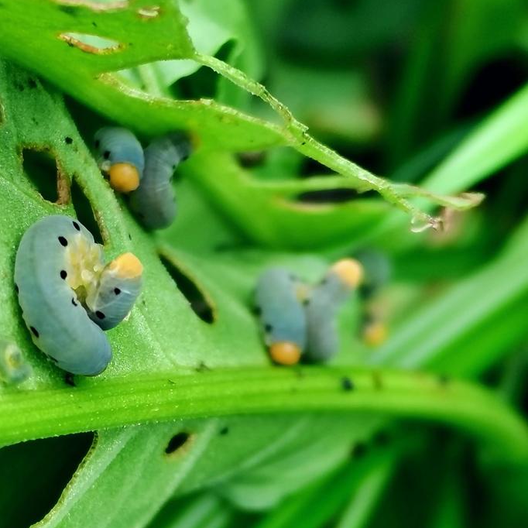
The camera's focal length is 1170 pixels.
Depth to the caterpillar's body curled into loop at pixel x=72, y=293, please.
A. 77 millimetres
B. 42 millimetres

A.

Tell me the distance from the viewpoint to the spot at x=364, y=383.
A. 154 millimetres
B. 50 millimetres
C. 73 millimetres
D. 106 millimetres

D.

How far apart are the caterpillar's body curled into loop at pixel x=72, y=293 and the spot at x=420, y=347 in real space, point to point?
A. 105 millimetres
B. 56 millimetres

B.

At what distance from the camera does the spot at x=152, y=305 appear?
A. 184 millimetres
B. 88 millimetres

B.

